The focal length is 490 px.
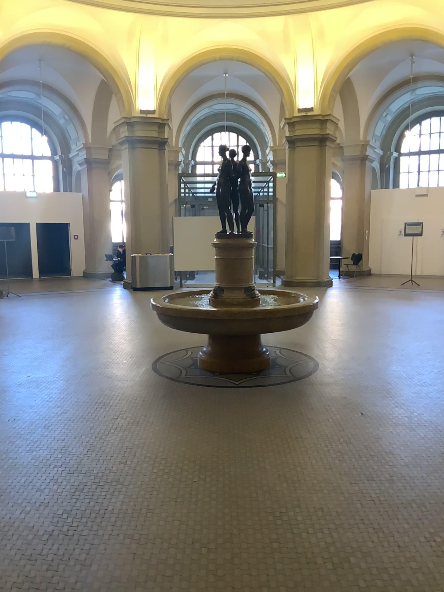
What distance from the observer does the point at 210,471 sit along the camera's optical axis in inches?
125

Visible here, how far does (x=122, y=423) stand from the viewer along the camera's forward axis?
399 centimetres

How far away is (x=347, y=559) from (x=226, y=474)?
999 mm

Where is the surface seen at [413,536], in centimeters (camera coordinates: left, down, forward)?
(-98, 126, 250)

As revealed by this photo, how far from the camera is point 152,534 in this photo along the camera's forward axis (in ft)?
8.30

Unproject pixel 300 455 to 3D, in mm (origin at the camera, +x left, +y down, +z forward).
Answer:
(-553, 1154, 3406)

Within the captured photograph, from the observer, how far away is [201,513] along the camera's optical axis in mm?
2709

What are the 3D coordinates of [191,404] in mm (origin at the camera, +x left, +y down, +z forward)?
(262, 1039, 4422)

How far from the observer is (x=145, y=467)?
325 cm

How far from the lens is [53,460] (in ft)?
11.0

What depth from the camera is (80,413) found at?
4.20 metres

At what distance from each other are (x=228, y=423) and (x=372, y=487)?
1343mm

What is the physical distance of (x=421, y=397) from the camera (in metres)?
4.47

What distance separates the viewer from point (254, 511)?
8.95 feet

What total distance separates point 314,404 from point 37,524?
2.55 meters
